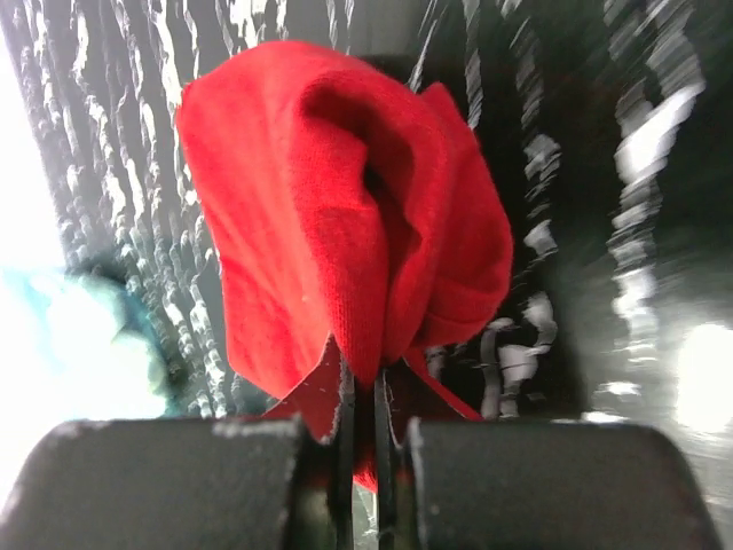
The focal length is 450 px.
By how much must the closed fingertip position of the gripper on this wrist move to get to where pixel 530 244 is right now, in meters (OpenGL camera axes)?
(0.070, 0.034, -0.041)

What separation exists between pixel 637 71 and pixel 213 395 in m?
0.440

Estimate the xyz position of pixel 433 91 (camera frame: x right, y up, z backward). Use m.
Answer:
(0.024, 0.072, -0.170)

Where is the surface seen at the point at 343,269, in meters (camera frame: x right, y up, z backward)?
(-0.006, 0.002, -0.104)

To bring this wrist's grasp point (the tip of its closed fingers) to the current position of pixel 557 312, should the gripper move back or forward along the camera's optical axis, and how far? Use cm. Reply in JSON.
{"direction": "forward", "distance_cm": 4.2}

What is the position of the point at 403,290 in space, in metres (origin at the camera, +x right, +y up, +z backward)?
(0.008, -0.003, -0.112)

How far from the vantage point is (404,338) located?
4.45 inches

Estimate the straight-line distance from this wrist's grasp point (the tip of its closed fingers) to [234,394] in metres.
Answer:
0.316

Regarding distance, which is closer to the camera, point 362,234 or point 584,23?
point 362,234

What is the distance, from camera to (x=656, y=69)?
0.145 metres

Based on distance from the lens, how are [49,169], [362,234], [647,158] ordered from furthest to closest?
[49,169]
[647,158]
[362,234]

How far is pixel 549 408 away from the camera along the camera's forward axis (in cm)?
20.8

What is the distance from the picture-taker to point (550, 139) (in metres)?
0.172

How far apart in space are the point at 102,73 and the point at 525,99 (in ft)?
1.307

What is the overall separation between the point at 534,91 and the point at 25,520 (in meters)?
0.188

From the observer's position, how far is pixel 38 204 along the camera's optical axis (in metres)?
0.642

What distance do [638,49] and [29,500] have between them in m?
0.185

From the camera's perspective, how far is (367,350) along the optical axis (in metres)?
0.105

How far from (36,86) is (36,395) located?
1.538 ft

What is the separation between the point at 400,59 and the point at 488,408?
0.176m

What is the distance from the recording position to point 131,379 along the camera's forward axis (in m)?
0.498

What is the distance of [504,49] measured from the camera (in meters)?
0.173

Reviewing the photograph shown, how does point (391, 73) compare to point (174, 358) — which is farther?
point (174, 358)

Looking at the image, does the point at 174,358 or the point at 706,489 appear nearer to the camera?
the point at 706,489

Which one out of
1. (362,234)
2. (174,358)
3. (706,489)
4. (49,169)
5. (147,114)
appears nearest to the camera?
(362,234)

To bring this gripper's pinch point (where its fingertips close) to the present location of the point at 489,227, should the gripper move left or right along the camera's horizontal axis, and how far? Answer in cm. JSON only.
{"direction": "right", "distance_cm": 4.1}

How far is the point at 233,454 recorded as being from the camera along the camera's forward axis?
3.2cm
